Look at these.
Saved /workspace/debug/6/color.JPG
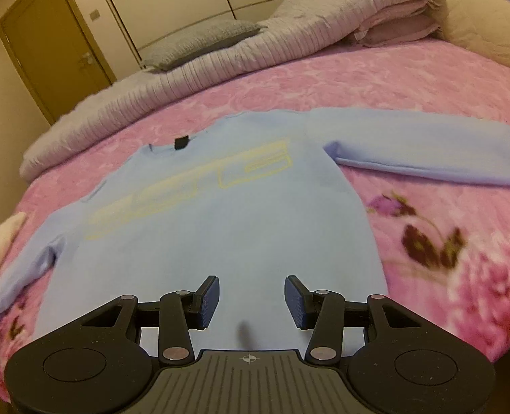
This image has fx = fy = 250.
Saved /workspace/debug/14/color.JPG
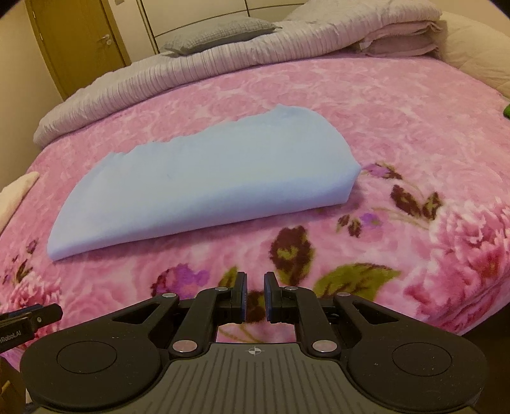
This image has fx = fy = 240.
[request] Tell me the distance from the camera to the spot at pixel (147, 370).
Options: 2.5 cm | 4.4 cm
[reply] 4.4 cm
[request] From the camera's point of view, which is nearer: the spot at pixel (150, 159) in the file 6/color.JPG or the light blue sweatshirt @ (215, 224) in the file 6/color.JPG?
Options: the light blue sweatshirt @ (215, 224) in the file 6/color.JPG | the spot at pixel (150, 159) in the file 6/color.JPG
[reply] the light blue sweatshirt @ (215, 224) in the file 6/color.JPG
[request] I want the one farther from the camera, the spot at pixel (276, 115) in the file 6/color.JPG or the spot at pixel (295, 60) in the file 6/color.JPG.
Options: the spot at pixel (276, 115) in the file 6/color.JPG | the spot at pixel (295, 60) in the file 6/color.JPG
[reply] the spot at pixel (295, 60) in the file 6/color.JPG
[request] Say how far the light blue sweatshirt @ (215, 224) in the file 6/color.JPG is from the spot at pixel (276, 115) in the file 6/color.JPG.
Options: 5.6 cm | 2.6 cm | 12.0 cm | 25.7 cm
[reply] 25.7 cm
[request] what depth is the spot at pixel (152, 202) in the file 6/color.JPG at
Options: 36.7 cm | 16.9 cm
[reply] 36.7 cm
